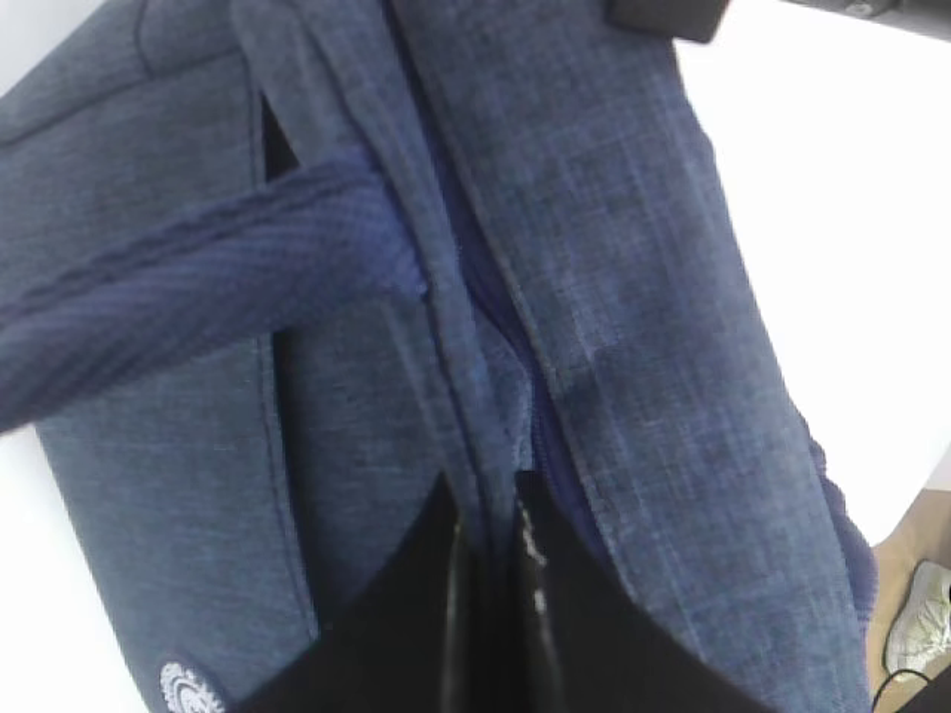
jaw tip to the white logo near (190, 685) distance:
0.081 m
